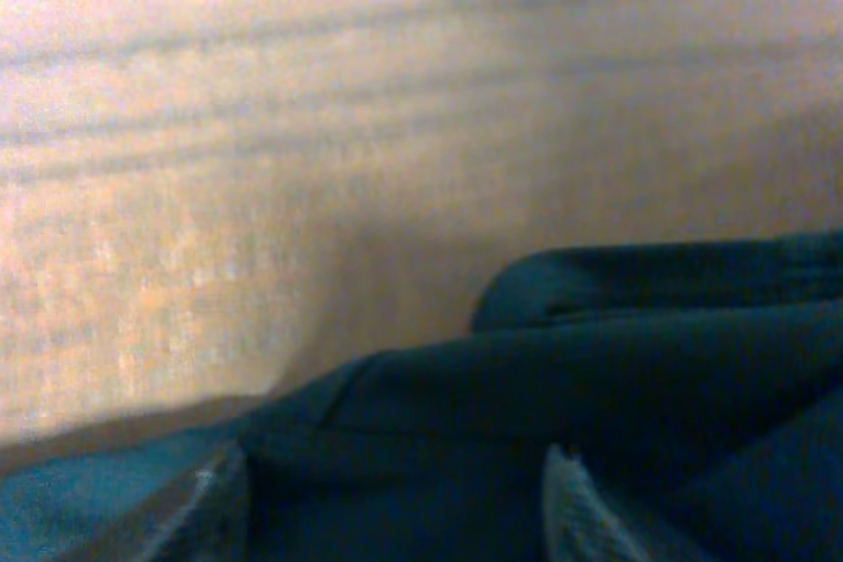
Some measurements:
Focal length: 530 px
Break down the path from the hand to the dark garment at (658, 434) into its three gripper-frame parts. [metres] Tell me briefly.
Looks like 0.05 m right, 0.01 m up and 0.00 m forward.
